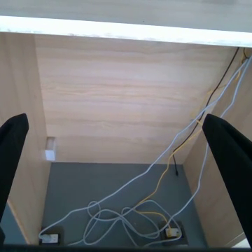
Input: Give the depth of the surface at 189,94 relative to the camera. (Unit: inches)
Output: Estimated at 35.9 inches.
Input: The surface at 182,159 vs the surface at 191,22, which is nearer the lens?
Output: Looks like the surface at 191,22.
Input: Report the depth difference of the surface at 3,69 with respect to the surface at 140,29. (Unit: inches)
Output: 7.6 inches.
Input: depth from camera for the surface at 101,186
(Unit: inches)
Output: Depth: 41.6 inches.
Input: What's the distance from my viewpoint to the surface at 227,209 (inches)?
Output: The surface at 227,209 sits about 35.0 inches away.
